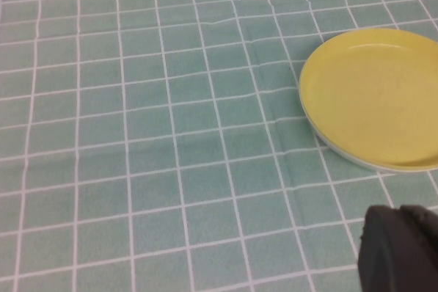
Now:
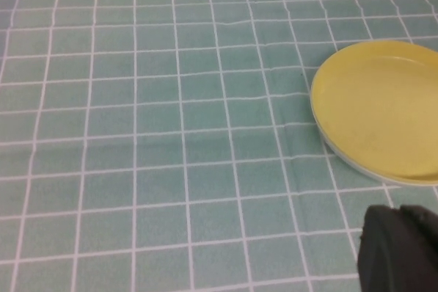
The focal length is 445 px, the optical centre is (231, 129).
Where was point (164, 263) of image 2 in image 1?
[163, 267]
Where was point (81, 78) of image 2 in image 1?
[69, 88]
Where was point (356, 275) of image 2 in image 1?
[355, 267]
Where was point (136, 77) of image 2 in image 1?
[124, 83]
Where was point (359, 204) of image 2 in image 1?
[355, 194]
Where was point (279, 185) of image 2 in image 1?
[274, 181]
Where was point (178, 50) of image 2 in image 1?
[164, 53]
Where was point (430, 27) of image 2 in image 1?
[415, 12]
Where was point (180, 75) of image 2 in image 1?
[167, 78]
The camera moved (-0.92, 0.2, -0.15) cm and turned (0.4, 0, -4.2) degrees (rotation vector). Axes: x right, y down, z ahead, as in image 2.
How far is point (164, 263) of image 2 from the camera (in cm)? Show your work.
Same point in image 1: (163, 267)
Lens distortion: small
Without the rotation = (163, 267) rotated by (-0.4, 0, 4.2) degrees = (153, 265)
Shift in x = 153 - 164 = -11 px
Pixels from centre = 153 - 231 = -78 px
Depth = (focal length * move right - pixels from centre * move ahead) / shift = (445 * (-0.92) - (-78) * (-0.15)) / (-11) = (-409.4 - 11.7) / (-11) = -421.1 / (-11) = 38.3 cm
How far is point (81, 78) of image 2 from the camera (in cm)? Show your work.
Same point in image 1: (69, 88)
Lens distortion: small
Without the rotation = (69, 88) rotated by (-0.4, 0, 4.2) degrees = (72, 79)
Shift in x = 72 - 81 = -9 px, too small to triangulate
Estimated depth ≈ 51.7 cm
